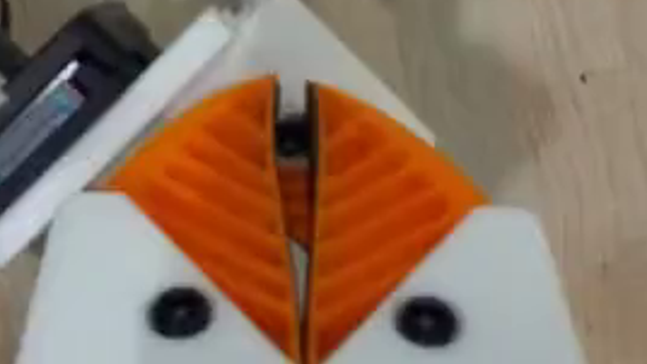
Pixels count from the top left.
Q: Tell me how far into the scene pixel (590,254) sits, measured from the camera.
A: 0.393 m
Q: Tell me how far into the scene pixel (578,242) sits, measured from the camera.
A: 0.392 m
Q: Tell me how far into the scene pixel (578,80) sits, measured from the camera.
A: 0.371 m
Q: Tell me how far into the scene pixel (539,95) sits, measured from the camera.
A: 0.373 m
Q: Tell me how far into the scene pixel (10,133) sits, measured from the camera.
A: 0.178 m
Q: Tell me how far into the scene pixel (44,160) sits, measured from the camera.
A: 0.183 m
